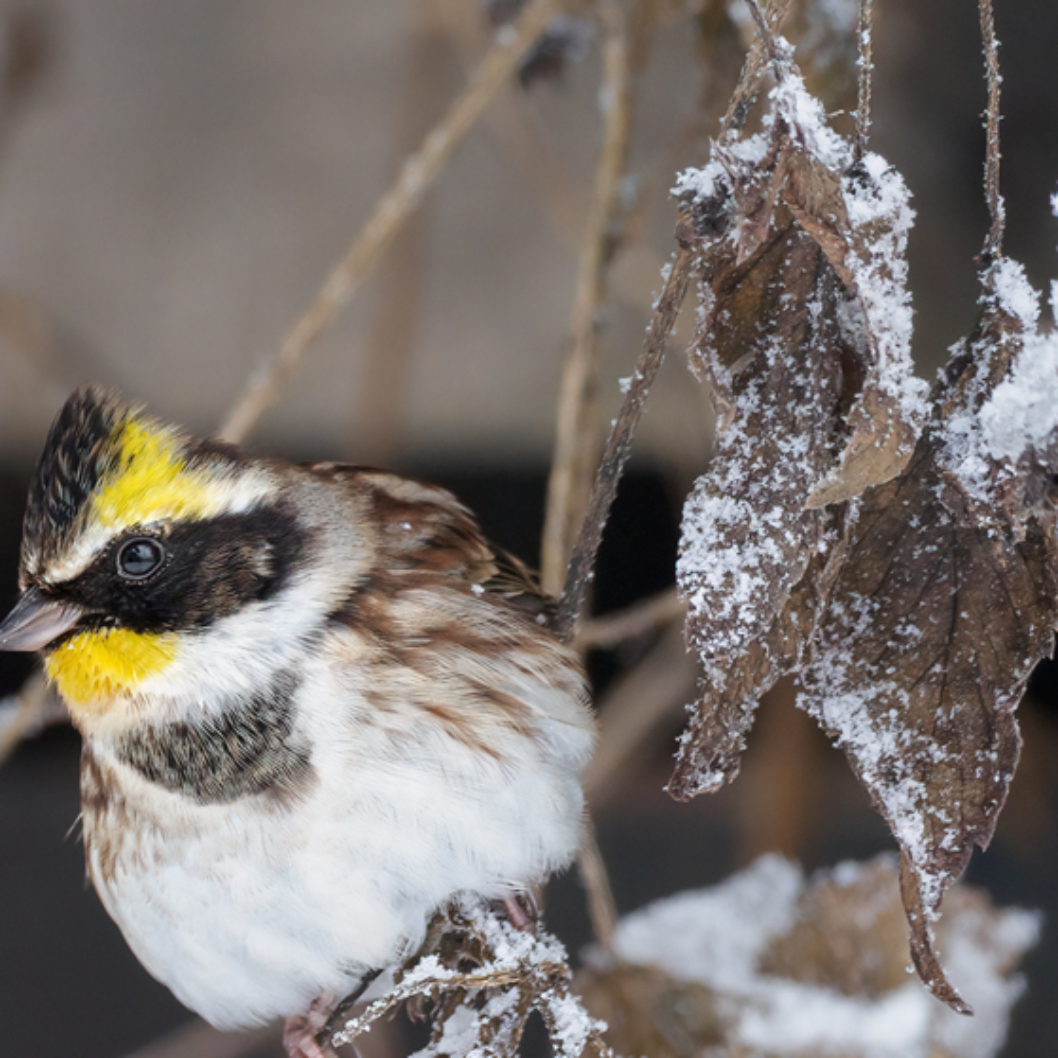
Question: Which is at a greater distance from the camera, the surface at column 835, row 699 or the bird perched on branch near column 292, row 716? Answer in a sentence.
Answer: Of the surface at column 835, row 699 and the bird perched on branch near column 292, row 716, the more distant from the viewpoint is the bird perched on branch near column 292, row 716.

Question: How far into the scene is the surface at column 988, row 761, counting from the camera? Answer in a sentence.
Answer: The photo places the surface at column 988, row 761 at a depth of 10.9 inches.

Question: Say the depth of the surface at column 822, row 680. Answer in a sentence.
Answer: The camera sees the surface at column 822, row 680 at a depth of 11.2 inches.

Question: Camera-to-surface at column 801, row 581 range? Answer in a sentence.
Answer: Measured from the camera, the surface at column 801, row 581 is 11.1 inches away.

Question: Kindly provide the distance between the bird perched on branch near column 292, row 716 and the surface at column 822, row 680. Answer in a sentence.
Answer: The distance separating the bird perched on branch near column 292, row 716 and the surface at column 822, row 680 is roughly 4.3 inches.

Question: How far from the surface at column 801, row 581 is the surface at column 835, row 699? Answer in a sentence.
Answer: The straight-line distance between the surface at column 835, row 699 and the surface at column 801, row 581 is 0.5 inches.

